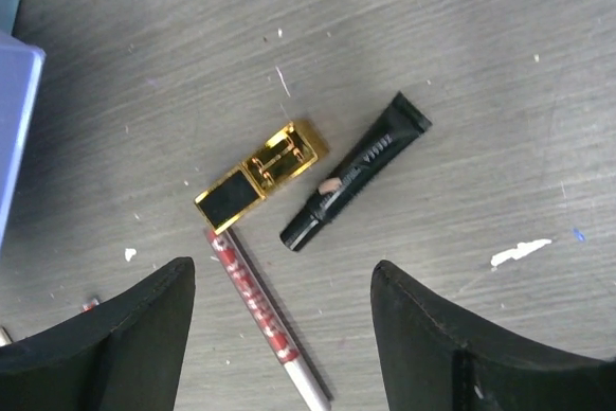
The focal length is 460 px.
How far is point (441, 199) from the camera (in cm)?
23.4
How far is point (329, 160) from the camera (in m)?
0.25
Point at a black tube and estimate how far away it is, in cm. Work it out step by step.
Pixel: (401, 124)
Opposite edges: (282, 241), (416, 108)
Apparent size = sqrt((416 - 282)^2 + (241 - 108)^2) = 189 px
Real size ≈ 9.7 cm
Distance = focal length * real size / apparent size = 460 * 9.7 / 189 = 23.6 cm
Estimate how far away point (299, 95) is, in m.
0.24
